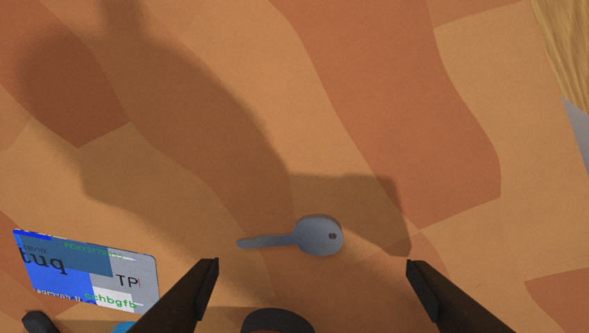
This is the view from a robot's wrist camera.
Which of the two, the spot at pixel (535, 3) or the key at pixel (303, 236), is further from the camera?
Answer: the spot at pixel (535, 3)
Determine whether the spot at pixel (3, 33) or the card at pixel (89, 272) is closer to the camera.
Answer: the spot at pixel (3, 33)
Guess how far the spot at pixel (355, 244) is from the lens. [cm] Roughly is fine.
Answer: 18 centimeters
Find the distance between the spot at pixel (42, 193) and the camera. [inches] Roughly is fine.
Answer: 8 inches
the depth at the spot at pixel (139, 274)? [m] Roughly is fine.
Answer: 0.22 meters
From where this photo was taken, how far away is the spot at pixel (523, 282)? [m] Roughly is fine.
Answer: 0.18 meters
